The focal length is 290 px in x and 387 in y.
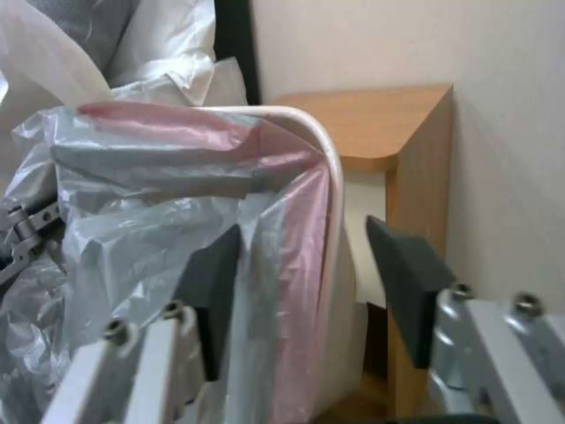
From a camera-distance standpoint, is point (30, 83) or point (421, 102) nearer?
point (30, 83)

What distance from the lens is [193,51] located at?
25.38 inches

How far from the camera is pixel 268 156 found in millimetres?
150

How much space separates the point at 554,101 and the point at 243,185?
0.56 m

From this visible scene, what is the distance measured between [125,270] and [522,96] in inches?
23.93

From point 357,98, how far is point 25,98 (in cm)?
49.6

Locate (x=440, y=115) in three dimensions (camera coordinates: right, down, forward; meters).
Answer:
(0.256, -0.117, 0.456)

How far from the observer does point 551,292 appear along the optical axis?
0.54m

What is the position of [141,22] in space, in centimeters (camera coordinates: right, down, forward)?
(-30.9, -31.4, 62.4)

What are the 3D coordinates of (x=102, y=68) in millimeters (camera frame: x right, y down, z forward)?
(-381, -229, 602)

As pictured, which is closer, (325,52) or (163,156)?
(163,156)

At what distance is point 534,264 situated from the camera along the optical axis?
21.21 inches

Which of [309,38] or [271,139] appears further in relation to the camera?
[309,38]

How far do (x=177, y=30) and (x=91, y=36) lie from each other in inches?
6.62

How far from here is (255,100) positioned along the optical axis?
2.626 ft

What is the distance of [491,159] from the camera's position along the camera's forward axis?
52.7 centimetres

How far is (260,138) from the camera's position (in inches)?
5.86

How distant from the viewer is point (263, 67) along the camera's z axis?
0.77m

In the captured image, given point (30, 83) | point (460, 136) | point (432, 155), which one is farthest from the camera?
point (460, 136)

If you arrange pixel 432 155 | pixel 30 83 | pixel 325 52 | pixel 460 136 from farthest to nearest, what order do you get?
pixel 325 52 > pixel 460 136 > pixel 432 155 > pixel 30 83

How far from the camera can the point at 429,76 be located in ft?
1.79

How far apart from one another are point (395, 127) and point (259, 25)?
50.9 cm

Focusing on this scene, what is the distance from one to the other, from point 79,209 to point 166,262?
0.226 ft
